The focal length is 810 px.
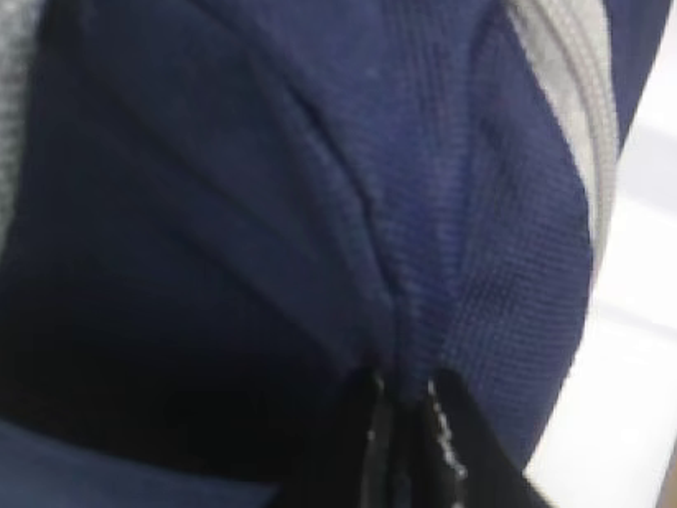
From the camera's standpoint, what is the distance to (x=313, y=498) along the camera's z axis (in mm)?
84

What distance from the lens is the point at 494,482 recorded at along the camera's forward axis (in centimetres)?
8.6

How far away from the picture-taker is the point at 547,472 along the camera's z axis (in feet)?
0.78

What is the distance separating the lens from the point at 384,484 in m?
0.09

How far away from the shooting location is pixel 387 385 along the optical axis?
4.25 inches

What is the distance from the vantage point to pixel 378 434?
3.81 inches

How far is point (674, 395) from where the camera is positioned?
26.1 cm

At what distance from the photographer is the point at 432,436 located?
3.76 inches

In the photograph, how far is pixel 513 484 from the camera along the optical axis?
85mm

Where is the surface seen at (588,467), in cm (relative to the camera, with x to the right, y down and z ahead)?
(7.4, 6.3, 24.0)

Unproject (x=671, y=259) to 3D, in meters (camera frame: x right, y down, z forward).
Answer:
(0.123, 0.002, 0.294)

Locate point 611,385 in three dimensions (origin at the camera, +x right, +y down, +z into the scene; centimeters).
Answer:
(8.8, 4.2, 25.8)
